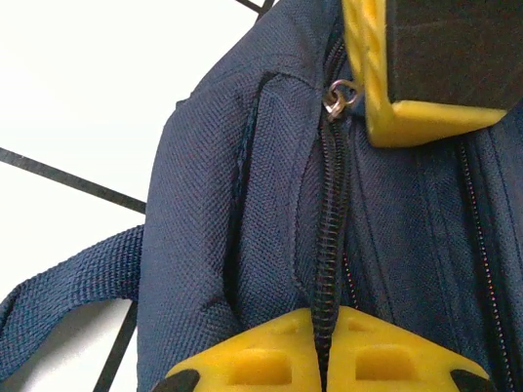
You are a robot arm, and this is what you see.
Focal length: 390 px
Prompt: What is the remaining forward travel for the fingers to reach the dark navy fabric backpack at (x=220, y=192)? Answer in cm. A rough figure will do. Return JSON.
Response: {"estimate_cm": 2}

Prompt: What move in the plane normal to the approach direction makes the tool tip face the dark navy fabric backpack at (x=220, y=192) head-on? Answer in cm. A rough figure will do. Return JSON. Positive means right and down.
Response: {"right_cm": -3, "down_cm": -3}

